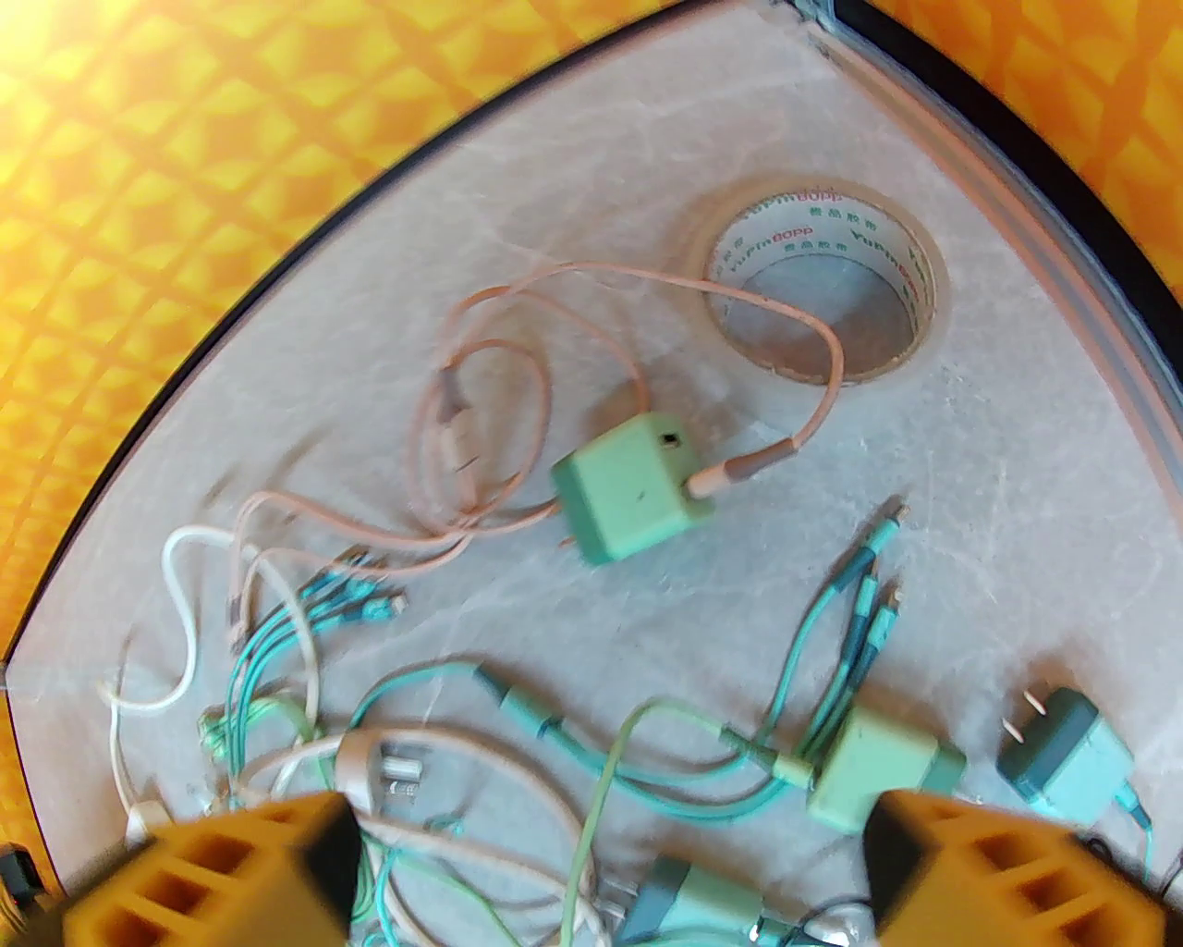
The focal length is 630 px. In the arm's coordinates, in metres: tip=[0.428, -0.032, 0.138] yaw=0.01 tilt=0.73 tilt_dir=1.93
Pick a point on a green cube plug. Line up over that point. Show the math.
Green cube plug: at (633, 489)
Going straight down, the gripper lands at: (702, 712)
Offset right in the image ≈ -0.017 m
Offset up in the image ≈ 0.074 m
Image right, in the arm's axes = (cos(yaw), sin(yaw)) = (cos(0.01), sin(0.01)) = (1.000, 0.010)
Image up, in the arm's axes = (-sin(yaw), cos(yaw)) = (-0.010, 1.000)
Move = offset right · image right + offset up · image up = -0.017 · (1.000, 0.010) + 0.074 · (-0.010, 1.000) = (-0.018, 0.074) m
New position = tip + move = (0.428, -0.032) + (-0.018, 0.074) = (0.410, 0.042) m
Length of the move = √((-0.018)² + 0.074²) = 0.076 m
Lined up before moving (within 0.02 m)? 0.076 ≥ 0.02, so no
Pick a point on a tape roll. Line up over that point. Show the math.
Tape roll: at (833, 277)
Going straight down, the gripper lands at: (702, 712)
Offset right in the image ≈ 0.062 m
Offset up in the image ≈ 0.163 m
Image right, in the arm's axes = (cos(yaw), sin(yaw)) = (cos(0.01), sin(0.01)) = (1.000, 0.010)
Image up, in the arm's axes = (-sin(yaw), cos(yaw)) = (-0.010, 1.000)
Move = offset right · image right + offset up · image up = 0.062 · (1.000, 0.010) + 0.163 · (-0.010, 1.000) = (0.060, 0.164) m
New position = tip + move = (0.428, -0.032) + (0.060, 0.164) = (0.488, 0.132) m
Length of the move = √(0.060² + 0.164²) = 0.175 m
Lined up before moving (within 0.02 m)? 0.175 ≥ 0.02, so no
